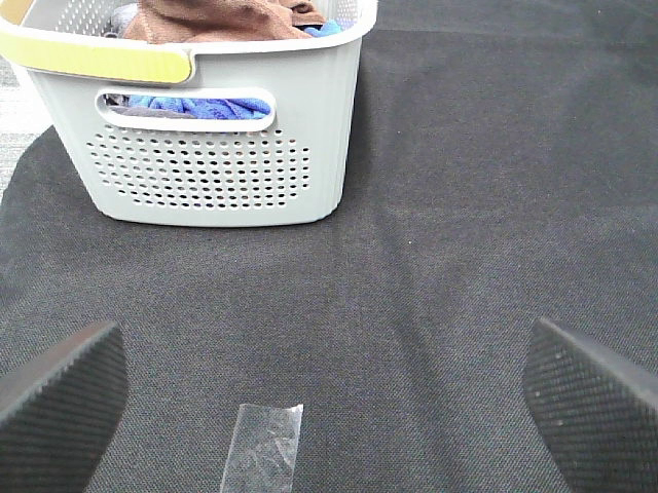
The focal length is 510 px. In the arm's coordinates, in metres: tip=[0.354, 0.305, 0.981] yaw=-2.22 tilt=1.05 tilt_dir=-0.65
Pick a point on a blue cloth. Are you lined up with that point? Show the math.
Blue cloth: pixel (248, 108)
Where the gripper would land if lowered vertically: below the image
Offset right in the image ~ -0.061 m
Offset up in the image ~ 0.281 m
Image right, in the arm's axes = (cos(yaw), sin(yaw)) = (cos(-2.22), sin(-2.22)) = (-0.605, -0.797)
Image up, in the arm's axes = (-sin(yaw), cos(yaw)) = (0.797, -0.605)
Move = offset right * image right + offset up * image up = -0.061 * (-0.605, -0.797) + 0.281 * (0.797, -0.605) = (0.261, -0.121) m
New position = tip + move = (0.354, 0.305) + (0.261, -0.121) = (0.615, 0.184) m
Distance to move = sqrt(0.261**2 + (-0.121)**2) = 0.288 m
Lined up (within 0.02 m)? 0.288 >= 0.02, so no
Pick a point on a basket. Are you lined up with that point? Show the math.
Basket: pixel (272, 169)
Where the gripper would land if lowered vertically: below the image
Offset right in the image ~ -0.040 m
Offset up in the image ~ 0.241 m
Image right, in the arm's axes = (cos(yaw), sin(yaw)) = (cos(-2.22), sin(-2.22)) = (-0.605, -0.797)
Image up, in the arm's axes = (-sin(yaw), cos(yaw)) = (0.797, -0.605)
Move = offset right * image right + offset up * image up = -0.040 * (-0.605, -0.797) + 0.241 * (0.797, -0.605) = (0.216, -0.114) m
New position = tip + move = (0.354, 0.305) + (0.216, -0.114) = (0.570, 0.191) m
Distance to move = sqrt(0.216**2 + (-0.114)**2) = 0.244 m
Lined up (within 0.02 m)? 0.244 >= 0.02, so no
